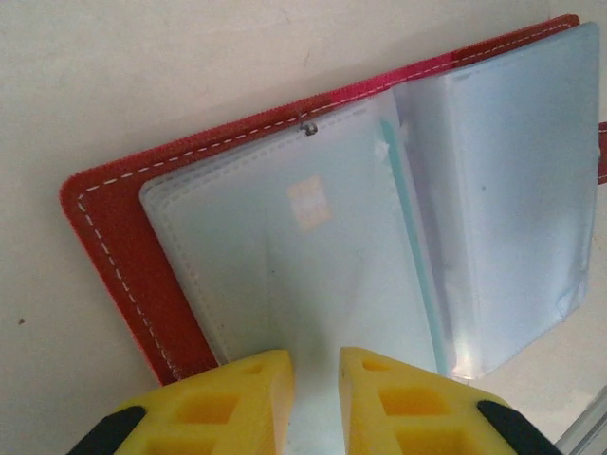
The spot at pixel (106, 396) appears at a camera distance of 3.2 in.
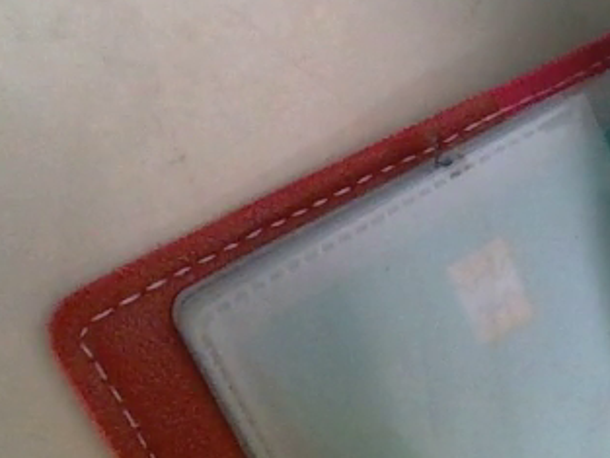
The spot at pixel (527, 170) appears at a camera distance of 3.8 in.
